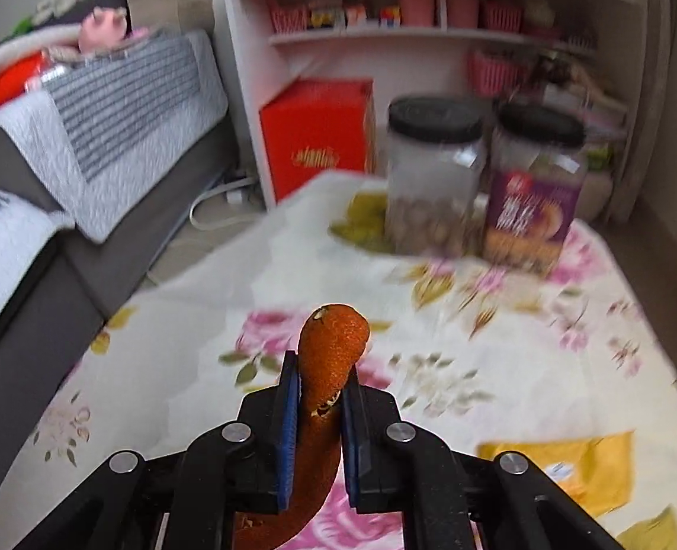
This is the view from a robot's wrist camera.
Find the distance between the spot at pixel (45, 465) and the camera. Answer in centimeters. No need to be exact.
22 centimeters.

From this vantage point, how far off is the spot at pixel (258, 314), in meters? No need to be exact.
0.36 meters.

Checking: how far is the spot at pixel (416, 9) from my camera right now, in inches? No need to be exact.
31 inches.

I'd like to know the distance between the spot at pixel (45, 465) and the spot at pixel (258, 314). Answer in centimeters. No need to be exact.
28 centimeters.

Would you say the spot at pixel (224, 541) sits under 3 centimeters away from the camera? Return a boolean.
False

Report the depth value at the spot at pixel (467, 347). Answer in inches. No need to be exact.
12 inches.

